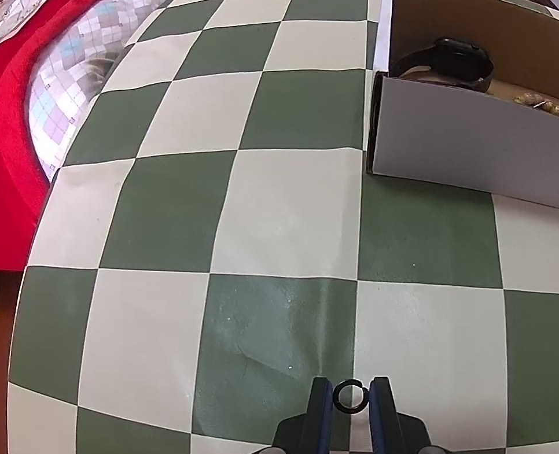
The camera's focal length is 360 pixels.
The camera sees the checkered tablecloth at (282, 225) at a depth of 18.8 centimetres.
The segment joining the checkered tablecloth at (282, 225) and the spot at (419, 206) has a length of 7.4 centimetres.
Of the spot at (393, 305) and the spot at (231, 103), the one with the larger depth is the spot at (231, 103).
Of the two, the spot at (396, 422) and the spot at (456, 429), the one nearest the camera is the spot at (396, 422).
